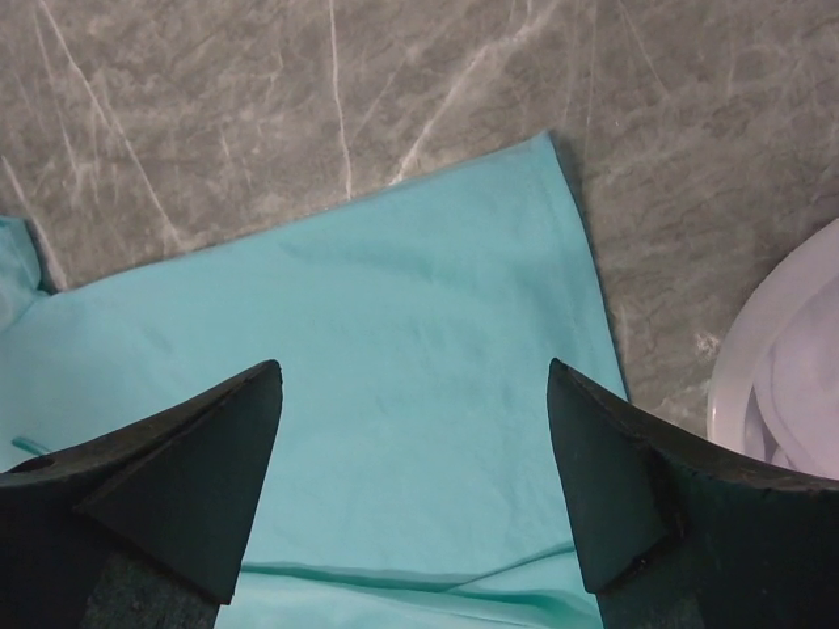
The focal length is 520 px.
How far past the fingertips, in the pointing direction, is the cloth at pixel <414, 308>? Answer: 3.8 inches.
